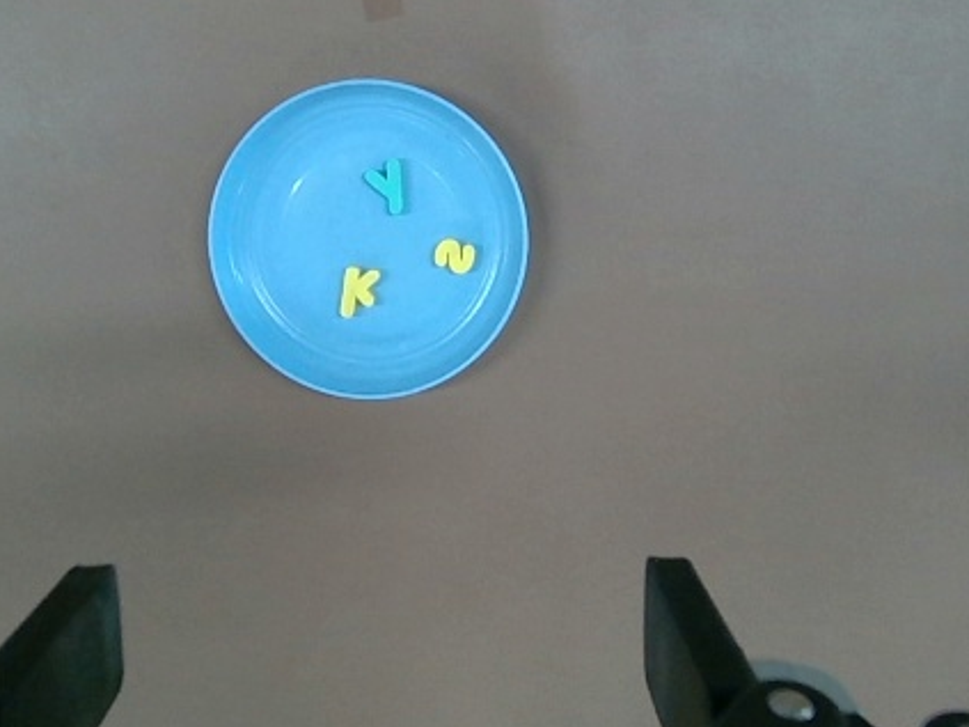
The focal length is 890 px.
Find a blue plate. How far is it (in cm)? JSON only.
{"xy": [367, 173], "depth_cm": 56.0}
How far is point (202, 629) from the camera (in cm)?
60.7
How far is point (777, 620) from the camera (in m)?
0.59
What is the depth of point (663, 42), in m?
0.55
